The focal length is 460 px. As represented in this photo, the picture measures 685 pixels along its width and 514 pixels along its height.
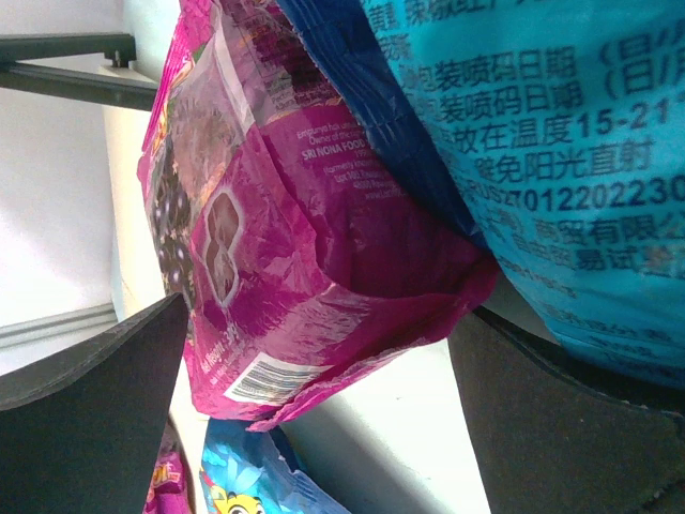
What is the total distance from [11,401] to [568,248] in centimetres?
8.8

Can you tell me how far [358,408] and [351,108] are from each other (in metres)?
0.155

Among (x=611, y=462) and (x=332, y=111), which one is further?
(x=332, y=111)

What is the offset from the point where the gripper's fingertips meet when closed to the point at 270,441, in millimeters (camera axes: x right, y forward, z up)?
(-27, 81, -76)

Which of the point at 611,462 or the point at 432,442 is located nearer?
the point at 611,462

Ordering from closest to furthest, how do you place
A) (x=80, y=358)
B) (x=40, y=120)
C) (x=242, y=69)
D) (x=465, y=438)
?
(x=80, y=358) → (x=242, y=69) → (x=465, y=438) → (x=40, y=120)

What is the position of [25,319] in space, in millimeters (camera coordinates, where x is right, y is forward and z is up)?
(-536, 746, -106)

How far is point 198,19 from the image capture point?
0.145 metres

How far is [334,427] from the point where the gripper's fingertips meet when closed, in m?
0.115

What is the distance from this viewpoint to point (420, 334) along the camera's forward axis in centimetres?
11.9

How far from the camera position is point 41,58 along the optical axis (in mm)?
302

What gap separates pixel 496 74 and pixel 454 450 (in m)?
0.145

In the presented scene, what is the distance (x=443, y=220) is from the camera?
0.107m

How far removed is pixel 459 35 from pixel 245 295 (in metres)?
0.082

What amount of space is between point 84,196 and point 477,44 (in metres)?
0.658

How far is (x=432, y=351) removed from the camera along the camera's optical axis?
0.563ft

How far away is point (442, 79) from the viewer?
0.071 metres

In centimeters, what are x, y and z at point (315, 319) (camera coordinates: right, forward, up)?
(-0.7, 10.8, -1.5)

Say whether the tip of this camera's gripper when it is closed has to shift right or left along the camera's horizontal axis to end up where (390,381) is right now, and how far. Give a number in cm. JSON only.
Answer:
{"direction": "right", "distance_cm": 2.9}

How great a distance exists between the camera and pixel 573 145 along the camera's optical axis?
0.063 metres

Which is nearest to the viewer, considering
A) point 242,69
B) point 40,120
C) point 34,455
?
point 34,455

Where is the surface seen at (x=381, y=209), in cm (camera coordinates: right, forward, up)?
(0.8, 10.3, 1.1)

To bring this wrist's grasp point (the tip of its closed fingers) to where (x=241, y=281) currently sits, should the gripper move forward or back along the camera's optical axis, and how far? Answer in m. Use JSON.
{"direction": "back", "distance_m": 0.026}

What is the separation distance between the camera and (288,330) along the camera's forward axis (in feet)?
0.379

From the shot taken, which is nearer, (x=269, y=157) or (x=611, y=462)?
(x=611, y=462)

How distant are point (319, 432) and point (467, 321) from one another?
151 millimetres

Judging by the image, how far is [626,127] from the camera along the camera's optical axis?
58mm
